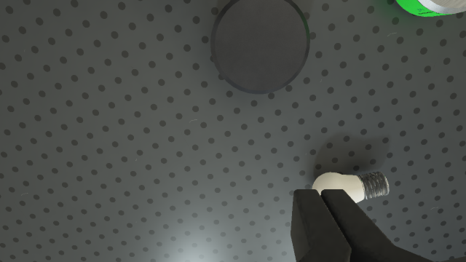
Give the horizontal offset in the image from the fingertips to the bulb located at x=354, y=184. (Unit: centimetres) right by 9.5 centimetres
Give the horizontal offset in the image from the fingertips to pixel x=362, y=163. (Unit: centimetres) right by 11.6 centimetres
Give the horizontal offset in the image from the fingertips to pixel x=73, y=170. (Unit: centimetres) left by 20.3 centimetres
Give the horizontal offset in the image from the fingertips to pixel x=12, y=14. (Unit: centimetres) left by 23.0 centimetres
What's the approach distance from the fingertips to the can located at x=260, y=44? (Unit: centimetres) roughly 15.8 centimetres
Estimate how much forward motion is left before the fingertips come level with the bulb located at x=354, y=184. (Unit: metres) roughly 0.165 metres
